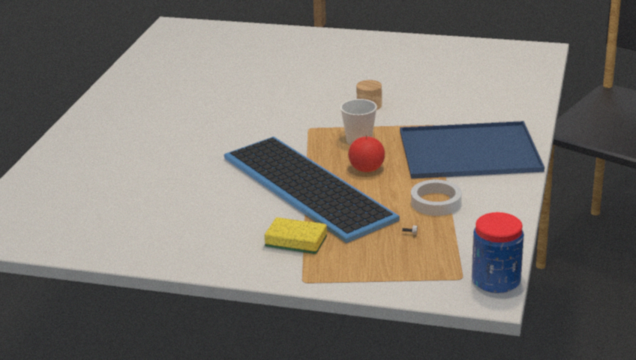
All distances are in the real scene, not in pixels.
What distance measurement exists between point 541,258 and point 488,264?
1.586m

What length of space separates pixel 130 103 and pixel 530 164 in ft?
3.150

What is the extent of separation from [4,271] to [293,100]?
847 mm

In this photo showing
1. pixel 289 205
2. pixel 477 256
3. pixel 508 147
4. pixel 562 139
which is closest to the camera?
pixel 477 256

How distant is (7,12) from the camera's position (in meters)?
5.623

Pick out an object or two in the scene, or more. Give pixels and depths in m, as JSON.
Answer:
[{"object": "jar", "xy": [497, 252], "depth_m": 2.001}, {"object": "cylinder", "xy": [370, 91], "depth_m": 2.669}]

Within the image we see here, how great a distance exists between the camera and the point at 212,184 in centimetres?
242.1

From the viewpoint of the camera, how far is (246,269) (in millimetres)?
2140

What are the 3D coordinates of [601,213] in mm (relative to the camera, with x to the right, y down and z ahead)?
(933, 110, 3841)

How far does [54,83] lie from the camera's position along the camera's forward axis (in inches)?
192.22

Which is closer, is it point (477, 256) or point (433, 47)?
point (477, 256)

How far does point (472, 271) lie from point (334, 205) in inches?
13.85

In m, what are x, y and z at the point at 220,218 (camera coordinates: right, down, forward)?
(-0.191, 0.076, 2.300)

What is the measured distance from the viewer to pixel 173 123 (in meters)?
2.673

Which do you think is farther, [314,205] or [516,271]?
[314,205]

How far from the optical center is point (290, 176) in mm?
2402

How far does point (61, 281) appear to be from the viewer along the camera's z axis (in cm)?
359.6

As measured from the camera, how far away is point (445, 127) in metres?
2.591
